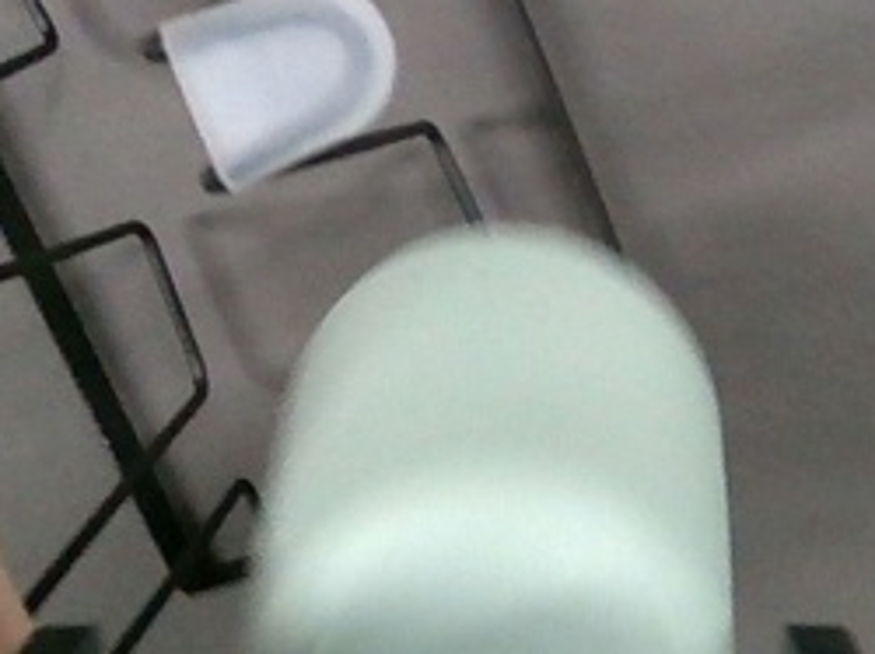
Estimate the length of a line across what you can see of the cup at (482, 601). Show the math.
True span ≈ 5.8 cm
Edges: (251, 593), (734, 611)
Apparent span = sqrt((734 - 251)^2 + (611 - 593)^2) = 483 px
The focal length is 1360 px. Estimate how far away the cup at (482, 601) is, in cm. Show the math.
Distance from the camera = focal length * true span / apparent span = 1360 * 5.8 / 483 = 16.3 cm
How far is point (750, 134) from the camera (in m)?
0.307
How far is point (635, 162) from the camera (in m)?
0.311
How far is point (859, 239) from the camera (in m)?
0.312
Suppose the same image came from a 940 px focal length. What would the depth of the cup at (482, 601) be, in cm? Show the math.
Distance from the camera = focal length * true span / apparent span = 940 * 5.8 / 483 = 11.3 cm
